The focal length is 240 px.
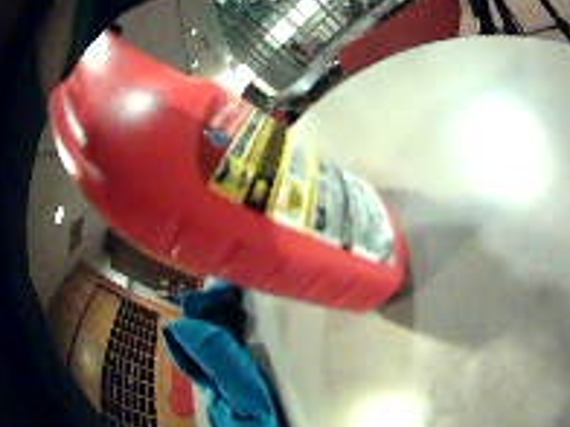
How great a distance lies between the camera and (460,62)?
14.9 cm

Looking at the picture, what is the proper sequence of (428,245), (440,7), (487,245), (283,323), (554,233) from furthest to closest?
(440,7) > (283,323) > (428,245) > (487,245) > (554,233)

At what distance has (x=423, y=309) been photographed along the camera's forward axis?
11.5cm

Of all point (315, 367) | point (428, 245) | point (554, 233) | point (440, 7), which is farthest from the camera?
point (440, 7)

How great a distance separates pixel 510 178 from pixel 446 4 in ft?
2.208

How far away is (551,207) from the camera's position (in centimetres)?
6.3

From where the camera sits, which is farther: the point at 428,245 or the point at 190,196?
the point at 428,245

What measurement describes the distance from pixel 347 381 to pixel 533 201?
16.6 centimetres

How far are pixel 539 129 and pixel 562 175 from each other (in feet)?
0.123

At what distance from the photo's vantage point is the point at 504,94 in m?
0.102

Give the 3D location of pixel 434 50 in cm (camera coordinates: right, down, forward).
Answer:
(15.8, -19.1, 19.0)

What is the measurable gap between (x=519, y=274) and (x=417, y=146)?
131 mm

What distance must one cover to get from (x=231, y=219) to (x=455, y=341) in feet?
0.395

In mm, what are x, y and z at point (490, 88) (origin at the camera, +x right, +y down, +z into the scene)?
(149, -97, 115)

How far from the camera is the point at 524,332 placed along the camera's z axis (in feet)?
0.195

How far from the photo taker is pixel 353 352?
0.147 metres

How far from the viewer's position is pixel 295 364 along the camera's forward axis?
19.6 cm

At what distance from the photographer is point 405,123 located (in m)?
0.192

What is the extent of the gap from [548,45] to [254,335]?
0.435m

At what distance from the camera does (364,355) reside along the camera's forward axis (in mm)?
137

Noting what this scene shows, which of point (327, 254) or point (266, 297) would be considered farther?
point (266, 297)

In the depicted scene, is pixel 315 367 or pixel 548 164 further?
pixel 315 367

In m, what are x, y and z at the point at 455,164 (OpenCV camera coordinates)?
(0.113, -0.032, 0.129)
